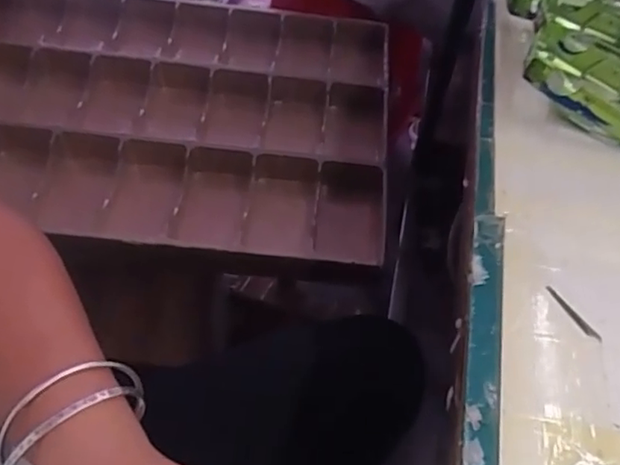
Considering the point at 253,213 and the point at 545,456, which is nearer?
the point at 545,456

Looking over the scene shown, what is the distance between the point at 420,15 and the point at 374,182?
0.502 metres

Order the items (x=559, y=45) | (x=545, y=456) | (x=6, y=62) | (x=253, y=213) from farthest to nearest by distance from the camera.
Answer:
1. (x=6, y=62)
2. (x=253, y=213)
3. (x=559, y=45)
4. (x=545, y=456)

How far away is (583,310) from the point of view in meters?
0.331

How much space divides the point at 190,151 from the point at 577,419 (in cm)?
54.3

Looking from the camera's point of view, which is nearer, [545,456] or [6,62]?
[545,456]

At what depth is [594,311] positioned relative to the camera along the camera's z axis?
332 millimetres

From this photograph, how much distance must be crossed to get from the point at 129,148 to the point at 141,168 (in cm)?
2.9

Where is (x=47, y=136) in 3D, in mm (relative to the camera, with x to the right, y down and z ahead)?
(-312, -117, 731)

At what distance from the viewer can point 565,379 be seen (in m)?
0.310

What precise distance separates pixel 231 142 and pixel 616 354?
0.519m

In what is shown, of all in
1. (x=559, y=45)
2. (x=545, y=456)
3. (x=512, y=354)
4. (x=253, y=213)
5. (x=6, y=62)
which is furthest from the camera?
(x=6, y=62)

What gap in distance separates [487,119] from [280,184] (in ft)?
1.223

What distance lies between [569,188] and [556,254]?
0.066 m

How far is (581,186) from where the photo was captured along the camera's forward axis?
1.295 feet

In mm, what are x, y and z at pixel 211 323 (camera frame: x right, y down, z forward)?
(-117, 109, 740)

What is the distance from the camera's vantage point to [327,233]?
691 mm

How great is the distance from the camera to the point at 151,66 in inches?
31.69

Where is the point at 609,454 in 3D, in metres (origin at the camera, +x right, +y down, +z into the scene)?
(0.149, 0.109, 0.289)

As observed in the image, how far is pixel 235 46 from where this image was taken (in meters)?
0.888

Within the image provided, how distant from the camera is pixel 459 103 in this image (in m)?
1.132

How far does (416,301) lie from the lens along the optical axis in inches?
40.35
